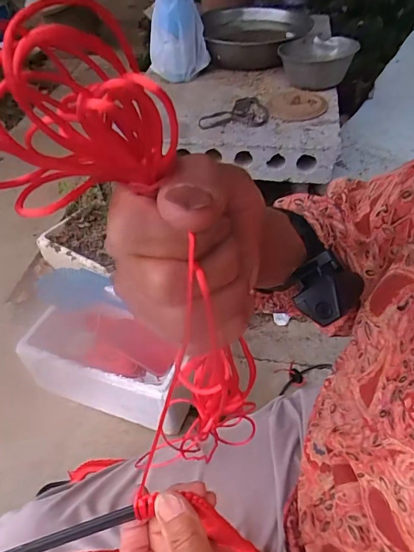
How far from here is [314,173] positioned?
812mm

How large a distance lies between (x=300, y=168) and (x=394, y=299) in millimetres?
568

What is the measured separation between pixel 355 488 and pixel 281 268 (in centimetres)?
19.3

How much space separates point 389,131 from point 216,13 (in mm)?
587

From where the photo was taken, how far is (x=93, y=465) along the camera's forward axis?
686mm

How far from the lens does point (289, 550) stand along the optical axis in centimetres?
35.6

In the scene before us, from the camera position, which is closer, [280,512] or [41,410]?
[280,512]

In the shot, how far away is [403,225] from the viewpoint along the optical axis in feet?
1.003

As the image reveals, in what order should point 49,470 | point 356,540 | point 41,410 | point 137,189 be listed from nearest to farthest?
point 137,189 → point 356,540 → point 49,470 → point 41,410

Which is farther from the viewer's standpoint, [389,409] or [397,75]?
[397,75]

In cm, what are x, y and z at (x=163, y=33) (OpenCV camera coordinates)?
(-10.2, -56.5, 95.2)

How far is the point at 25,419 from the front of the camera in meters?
0.887

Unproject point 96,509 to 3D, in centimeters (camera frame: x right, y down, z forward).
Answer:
(-10.3, 21.8, 38.0)

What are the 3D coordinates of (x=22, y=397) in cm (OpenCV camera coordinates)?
(-42.3, 27.8, 93.5)

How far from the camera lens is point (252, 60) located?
1.013m

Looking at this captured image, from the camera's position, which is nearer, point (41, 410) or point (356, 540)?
point (356, 540)

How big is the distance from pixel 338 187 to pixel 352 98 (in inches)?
58.57

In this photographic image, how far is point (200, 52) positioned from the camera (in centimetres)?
100.4

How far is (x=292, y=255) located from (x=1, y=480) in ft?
2.581

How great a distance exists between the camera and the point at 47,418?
2.899ft

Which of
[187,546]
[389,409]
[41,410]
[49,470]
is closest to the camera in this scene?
[187,546]

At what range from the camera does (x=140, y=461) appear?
43.0 cm

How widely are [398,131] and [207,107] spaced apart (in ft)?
1.567
